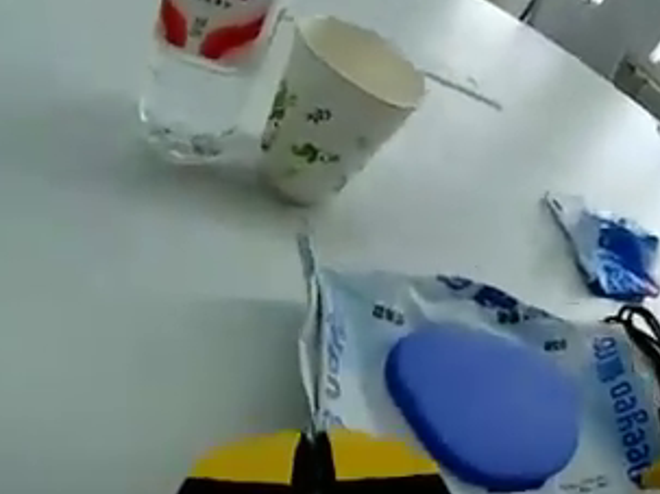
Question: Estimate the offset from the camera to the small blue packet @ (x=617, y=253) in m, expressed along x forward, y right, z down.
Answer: [0.356, 0.278, 0.024]

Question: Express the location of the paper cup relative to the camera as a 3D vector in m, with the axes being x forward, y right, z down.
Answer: [0.185, 0.014, -0.056]

